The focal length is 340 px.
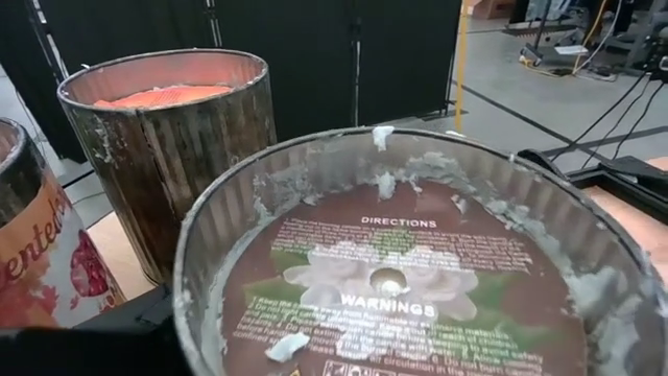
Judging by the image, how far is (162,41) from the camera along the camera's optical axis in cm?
159.9

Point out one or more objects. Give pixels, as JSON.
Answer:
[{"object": "empty ribbed glass jar", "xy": [406, 273]}]

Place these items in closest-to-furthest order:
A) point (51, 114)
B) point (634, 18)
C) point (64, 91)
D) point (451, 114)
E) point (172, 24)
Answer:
point (64, 91)
point (172, 24)
point (51, 114)
point (451, 114)
point (634, 18)

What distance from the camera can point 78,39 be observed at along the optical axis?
1499 millimetres

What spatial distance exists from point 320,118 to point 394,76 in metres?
0.567

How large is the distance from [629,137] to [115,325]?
3.138 m

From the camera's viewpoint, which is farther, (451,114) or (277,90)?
(451,114)

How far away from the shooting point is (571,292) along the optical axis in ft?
0.243

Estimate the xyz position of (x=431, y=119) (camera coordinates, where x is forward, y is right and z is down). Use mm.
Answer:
(2574, 724, -546)

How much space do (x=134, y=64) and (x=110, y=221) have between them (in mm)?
96

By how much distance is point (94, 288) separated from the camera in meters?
0.100

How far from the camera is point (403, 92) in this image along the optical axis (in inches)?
92.37

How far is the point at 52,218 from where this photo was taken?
3.39 inches

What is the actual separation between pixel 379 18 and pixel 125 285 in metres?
2.132

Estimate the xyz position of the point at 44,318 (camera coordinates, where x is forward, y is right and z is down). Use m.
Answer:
(0.083, -0.072, 0.031)

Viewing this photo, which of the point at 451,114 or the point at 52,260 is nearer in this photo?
the point at 52,260

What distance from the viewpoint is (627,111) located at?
255.6cm

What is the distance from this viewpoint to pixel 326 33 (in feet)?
6.202
